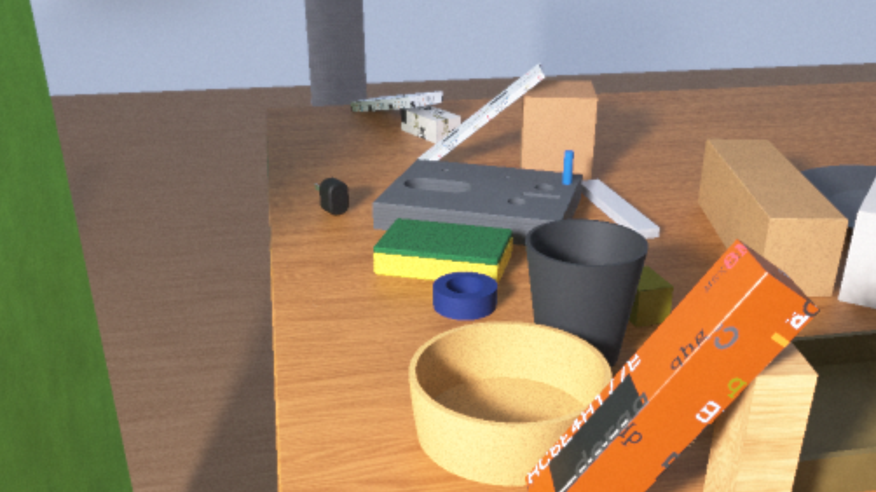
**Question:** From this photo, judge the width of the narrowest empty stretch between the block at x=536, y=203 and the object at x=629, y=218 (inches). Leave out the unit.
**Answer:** 0.3

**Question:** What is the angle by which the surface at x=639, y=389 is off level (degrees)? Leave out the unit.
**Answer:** 55

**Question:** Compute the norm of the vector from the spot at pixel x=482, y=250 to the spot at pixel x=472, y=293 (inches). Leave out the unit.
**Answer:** 2.8

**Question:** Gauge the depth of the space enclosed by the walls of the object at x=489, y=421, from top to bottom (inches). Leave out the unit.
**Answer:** 1.6

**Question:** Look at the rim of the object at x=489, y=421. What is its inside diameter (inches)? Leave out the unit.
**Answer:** 4.7

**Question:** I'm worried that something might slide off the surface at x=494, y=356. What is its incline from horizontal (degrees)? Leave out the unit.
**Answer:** 84

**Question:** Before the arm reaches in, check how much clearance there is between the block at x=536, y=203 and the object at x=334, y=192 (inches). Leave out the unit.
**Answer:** 1.5

